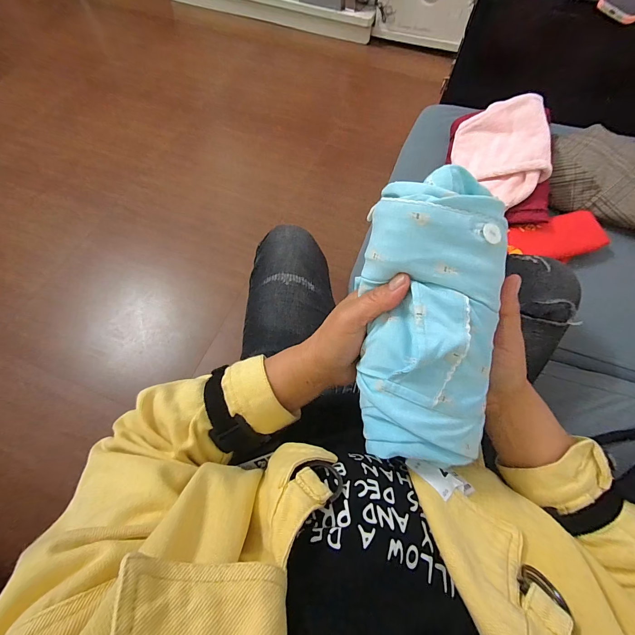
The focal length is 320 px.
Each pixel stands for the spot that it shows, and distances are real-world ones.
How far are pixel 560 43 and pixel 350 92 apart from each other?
116.9 centimetres

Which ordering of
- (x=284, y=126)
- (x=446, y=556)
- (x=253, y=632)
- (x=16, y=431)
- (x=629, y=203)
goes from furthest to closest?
(x=284, y=126) > (x=16, y=431) > (x=629, y=203) > (x=446, y=556) > (x=253, y=632)

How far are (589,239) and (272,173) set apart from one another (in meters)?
1.229

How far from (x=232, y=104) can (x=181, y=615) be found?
6.660 ft

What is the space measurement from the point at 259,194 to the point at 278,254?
91.6 centimetres

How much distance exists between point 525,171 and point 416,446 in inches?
24.85

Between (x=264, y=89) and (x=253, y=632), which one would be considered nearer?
(x=253, y=632)

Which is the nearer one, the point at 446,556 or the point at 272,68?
the point at 446,556

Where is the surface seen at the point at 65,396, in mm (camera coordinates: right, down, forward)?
(-785, 245, 996)

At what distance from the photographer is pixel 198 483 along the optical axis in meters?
0.238

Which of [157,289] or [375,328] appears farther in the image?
[157,289]

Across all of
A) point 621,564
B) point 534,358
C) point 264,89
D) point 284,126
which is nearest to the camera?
point 621,564

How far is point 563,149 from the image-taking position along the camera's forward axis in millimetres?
684

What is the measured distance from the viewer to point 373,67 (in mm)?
1753

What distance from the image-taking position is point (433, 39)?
5.823 feet

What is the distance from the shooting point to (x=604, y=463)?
284 mm

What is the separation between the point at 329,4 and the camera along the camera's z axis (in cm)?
176.7

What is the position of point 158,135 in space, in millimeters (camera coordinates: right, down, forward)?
(-753, -858, 1512)

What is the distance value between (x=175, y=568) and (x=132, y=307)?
111.9cm

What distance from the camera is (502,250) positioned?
0.239 meters

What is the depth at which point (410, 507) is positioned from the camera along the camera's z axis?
23.5 centimetres

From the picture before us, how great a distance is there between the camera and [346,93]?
1667 mm

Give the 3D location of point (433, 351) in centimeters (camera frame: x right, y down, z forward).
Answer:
(8.0, 2.3, 22.0)
